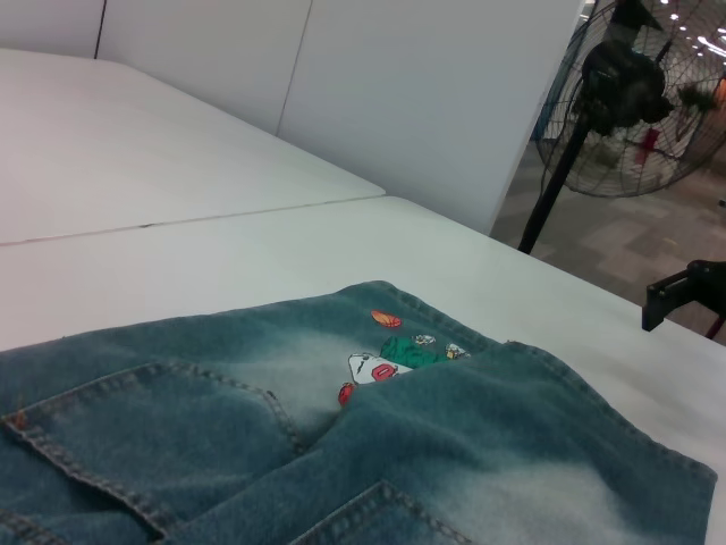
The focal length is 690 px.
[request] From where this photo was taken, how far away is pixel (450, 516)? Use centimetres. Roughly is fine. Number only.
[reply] 36
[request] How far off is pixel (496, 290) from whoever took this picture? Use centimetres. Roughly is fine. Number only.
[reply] 75
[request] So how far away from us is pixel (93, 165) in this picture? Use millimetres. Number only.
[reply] 697
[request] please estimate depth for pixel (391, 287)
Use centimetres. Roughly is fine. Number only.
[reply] 63
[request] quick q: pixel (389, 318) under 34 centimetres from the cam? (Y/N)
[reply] N
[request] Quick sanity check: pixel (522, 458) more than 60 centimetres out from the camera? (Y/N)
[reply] N
